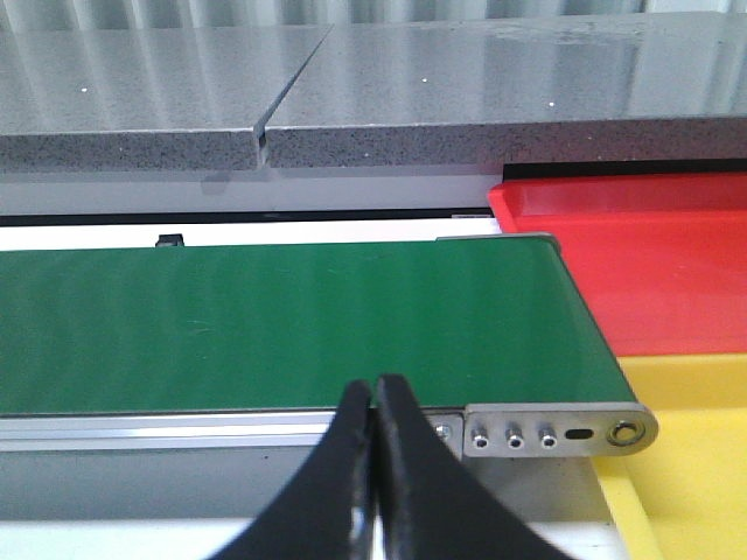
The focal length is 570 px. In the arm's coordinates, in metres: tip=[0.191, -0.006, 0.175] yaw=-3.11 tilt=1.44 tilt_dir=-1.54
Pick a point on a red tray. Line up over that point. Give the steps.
Red tray: at (654, 274)
Going straight down, the gripper lands: below the image
Offset right in the image: about 0.217 m
Offset up in the image: about 0.313 m
Image right, in the arm's axes = (cos(yaw), sin(yaw)) = (cos(-3.11), sin(-3.11)) = (-1.000, -0.032)
Image up, in the arm's axes = (-sin(yaw), cos(yaw)) = (0.032, -1.000)
Move = offset right * image right + offset up * image up = 0.217 * (-1.000, -0.032) + 0.313 * (0.032, -1.000) = (-0.207, -0.320) m
New position = tip + move = (0.191, -0.006) + (-0.207, -0.320) = (-0.016, -0.326) m
Distance to move = sqrt((-0.207)^2 + (-0.320)^2) = 0.381 m
Lined up before the move (within 0.02 m)? 0.381 >= 0.02, so no
